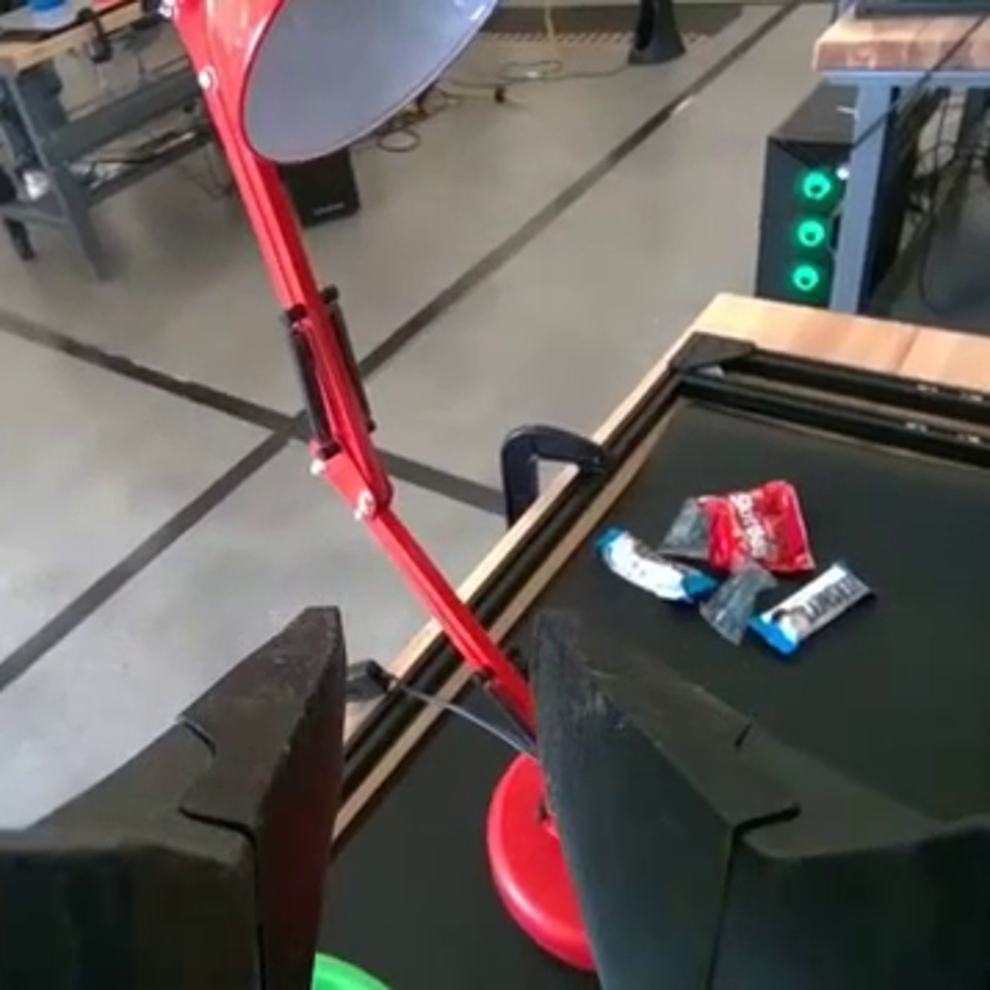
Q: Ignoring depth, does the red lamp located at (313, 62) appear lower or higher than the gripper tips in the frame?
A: Higher.
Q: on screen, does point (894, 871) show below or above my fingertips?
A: Below.
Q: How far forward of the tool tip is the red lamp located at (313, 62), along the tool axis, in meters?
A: 0.237
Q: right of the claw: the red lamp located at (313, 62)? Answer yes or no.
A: No.
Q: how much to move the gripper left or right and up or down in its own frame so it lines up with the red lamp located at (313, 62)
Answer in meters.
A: left 0.028 / up 0.091
